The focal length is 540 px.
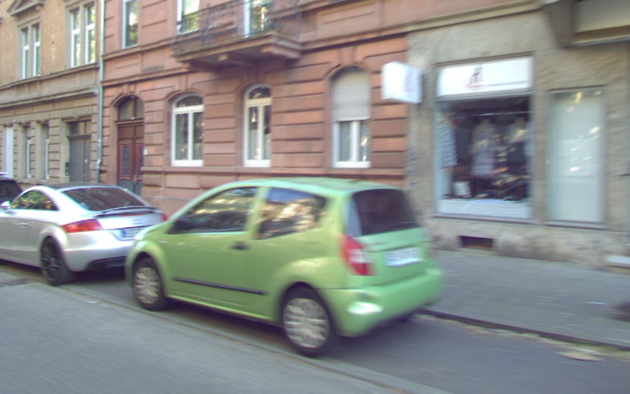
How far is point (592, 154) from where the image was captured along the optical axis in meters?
8.15

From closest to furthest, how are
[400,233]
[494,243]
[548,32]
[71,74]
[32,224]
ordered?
1. [400,233]
2. [32,224]
3. [548,32]
4. [494,243]
5. [71,74]

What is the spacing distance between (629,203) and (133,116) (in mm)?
14358

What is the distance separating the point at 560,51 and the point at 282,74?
227 inches

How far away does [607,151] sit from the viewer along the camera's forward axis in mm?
7866

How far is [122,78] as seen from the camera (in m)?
15.8

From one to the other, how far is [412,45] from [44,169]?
51.5 ft

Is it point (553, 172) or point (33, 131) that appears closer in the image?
point (553, 172)

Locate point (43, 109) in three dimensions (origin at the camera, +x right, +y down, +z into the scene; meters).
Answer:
(-9.82, -3.06, 19.10)

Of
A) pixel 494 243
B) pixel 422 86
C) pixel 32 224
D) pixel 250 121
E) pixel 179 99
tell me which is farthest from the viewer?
pixel 179 99

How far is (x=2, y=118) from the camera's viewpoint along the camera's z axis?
70.3ft

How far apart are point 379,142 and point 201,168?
5.39 m

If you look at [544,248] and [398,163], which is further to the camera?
[398,163]

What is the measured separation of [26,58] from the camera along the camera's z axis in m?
21.1

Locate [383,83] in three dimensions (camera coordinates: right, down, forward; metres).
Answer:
(1.29, -2.10, 10.22)

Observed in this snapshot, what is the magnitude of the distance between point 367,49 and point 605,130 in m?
4.44

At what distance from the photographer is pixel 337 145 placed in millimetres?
11336

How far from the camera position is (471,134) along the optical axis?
11473mm

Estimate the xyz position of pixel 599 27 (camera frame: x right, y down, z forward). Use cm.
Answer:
(403, -233, 764)

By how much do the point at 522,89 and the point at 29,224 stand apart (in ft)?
25.2

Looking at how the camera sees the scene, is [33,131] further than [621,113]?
Yes

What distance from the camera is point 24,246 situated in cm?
780

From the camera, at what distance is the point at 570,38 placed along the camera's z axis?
7.84 meters
